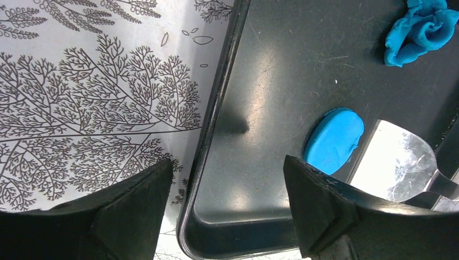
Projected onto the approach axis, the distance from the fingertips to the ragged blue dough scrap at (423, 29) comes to 0.089 meters.
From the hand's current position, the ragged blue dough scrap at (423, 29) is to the right.
